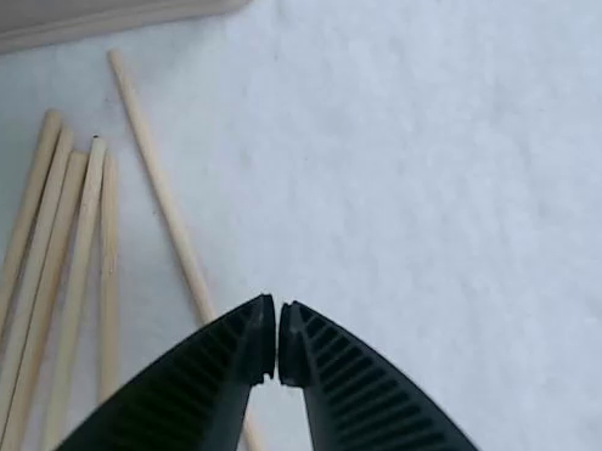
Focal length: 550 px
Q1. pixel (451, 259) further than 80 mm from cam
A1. yep

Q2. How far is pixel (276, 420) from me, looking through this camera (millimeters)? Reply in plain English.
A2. Estimated at 174 mm.

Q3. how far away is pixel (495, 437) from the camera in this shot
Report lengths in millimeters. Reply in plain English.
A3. Its depth is about 171 mm.

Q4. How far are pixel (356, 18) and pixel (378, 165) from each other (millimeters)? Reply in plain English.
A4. I get 52 mm.

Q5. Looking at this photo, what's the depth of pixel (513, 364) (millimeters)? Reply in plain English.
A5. 174 mm.

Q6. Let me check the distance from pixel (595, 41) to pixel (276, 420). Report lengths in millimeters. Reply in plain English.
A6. The distance is about 165 mm.

